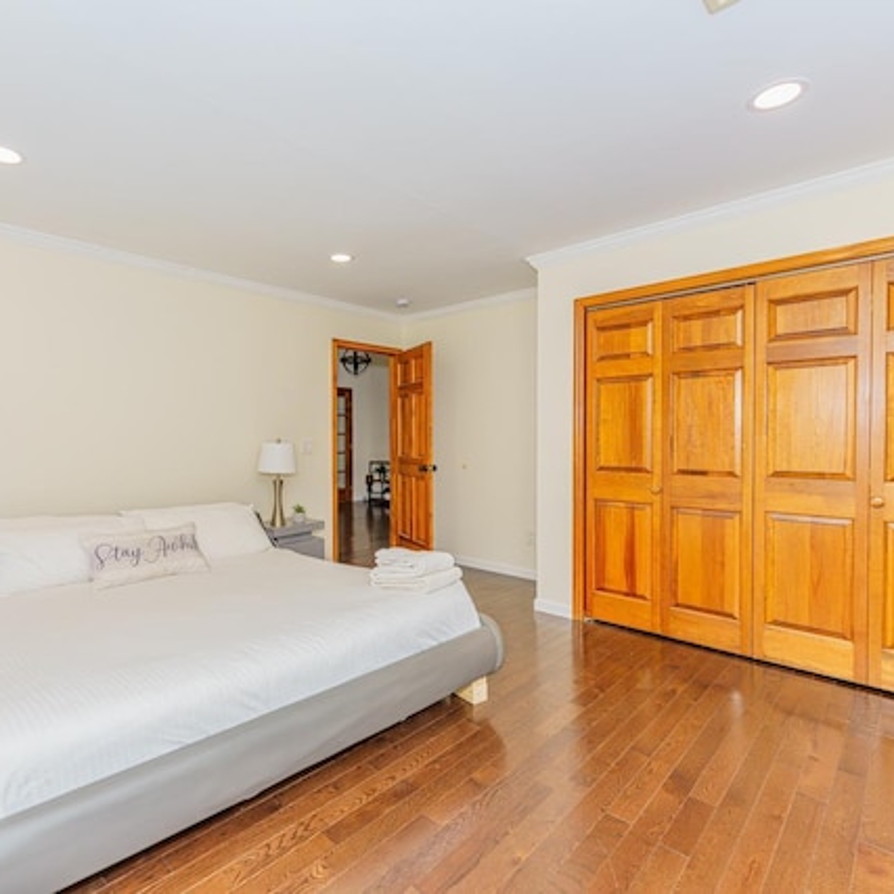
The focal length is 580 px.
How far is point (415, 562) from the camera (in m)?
2.793
